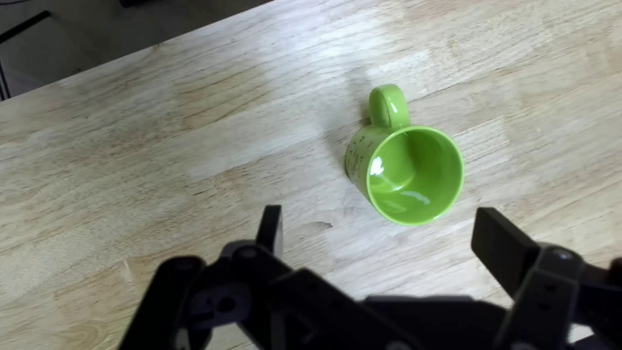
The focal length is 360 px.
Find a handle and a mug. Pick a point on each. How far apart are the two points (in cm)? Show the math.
Handle: at (387, 101), depth ≈ 30.1 cm
Mug: at (405, 166), depth ≈ 38.6 cm
Gap across the image ≈ 6.5 cm
Depth gap = 38.6 - 30.1 = 8.5 cm
Straight-line distance = sqrt(gap across the image^2 + depth gap^2) = sqrt(6.5^2 + 8.5^2) = 10.7 cm
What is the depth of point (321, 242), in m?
0.41
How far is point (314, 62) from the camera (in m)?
0.36
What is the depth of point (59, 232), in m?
0.38
